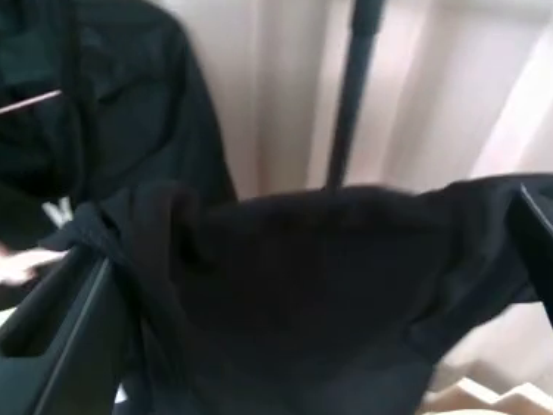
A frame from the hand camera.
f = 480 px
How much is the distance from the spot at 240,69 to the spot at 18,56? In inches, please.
11.3 inches

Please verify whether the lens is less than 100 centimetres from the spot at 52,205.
yep

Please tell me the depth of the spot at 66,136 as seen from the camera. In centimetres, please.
52.4 centimetres

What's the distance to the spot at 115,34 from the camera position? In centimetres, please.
50.4 centimetres

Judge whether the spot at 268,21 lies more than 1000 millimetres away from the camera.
nope

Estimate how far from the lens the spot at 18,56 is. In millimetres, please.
478 millimetres

